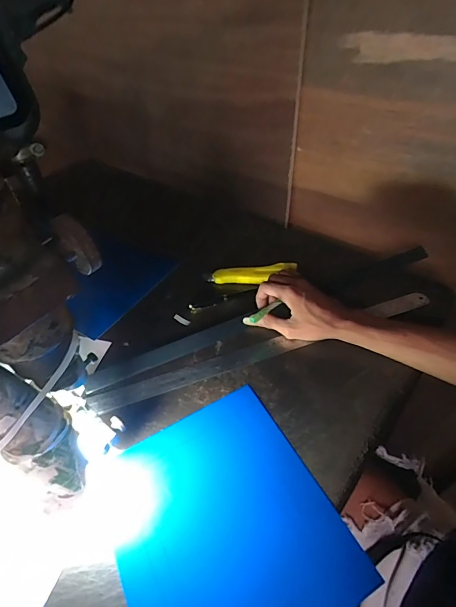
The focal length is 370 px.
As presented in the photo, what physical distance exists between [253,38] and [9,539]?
95.0 centimetres

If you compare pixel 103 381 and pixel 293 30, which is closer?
pixel 103 381

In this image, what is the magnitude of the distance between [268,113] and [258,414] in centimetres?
71.1

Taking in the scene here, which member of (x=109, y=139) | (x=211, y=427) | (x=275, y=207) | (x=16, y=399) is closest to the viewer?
(x=16, y=399)

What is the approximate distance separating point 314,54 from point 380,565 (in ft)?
2.907

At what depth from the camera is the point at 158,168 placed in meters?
1.219

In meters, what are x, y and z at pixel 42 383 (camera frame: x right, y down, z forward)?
(-0.138, 0.060, 0.275)

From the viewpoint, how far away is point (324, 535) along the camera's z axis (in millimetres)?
357

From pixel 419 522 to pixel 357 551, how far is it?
0.189 m

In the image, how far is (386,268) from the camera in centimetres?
61.3

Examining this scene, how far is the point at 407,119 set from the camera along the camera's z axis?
0.685 meters

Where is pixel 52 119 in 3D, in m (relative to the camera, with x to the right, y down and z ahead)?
(-0.689, -0.724, 1.449)

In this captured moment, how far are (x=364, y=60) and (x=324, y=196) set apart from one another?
278 millimetres

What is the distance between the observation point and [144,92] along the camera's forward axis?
1.078 meters

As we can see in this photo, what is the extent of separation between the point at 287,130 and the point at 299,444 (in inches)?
28.22

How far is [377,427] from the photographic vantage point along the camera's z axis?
42.7 centimetres

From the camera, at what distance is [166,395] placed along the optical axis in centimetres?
48.2

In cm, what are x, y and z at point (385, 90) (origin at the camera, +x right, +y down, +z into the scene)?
(28.9, -39.2, 67.6)

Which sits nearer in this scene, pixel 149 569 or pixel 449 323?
pixel 149 569

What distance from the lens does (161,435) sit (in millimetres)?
440

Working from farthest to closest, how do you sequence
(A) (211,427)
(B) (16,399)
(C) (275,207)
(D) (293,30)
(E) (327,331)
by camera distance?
(C) (275,207) > (D) (293,30) > (E) (327,331) > (A) (211,427) > (B) (16,399)

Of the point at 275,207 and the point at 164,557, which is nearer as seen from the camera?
the point at 164,557

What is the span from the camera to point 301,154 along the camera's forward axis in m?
0.875
